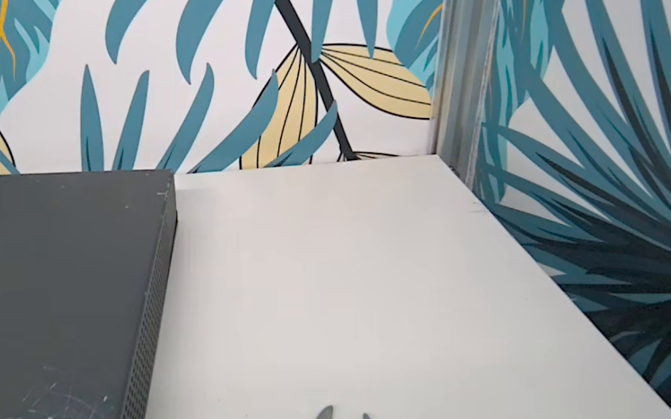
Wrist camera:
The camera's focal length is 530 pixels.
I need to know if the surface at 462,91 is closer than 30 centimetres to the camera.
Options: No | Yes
No
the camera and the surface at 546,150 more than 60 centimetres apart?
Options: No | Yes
No
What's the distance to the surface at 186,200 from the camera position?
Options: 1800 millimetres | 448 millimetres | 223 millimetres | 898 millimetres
448 millimetres
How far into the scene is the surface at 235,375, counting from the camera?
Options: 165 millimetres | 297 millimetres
297 millimetres
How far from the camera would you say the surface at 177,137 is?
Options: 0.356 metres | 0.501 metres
0.501 metres
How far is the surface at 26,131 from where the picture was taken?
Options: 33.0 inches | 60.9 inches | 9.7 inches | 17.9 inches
17.9 inches
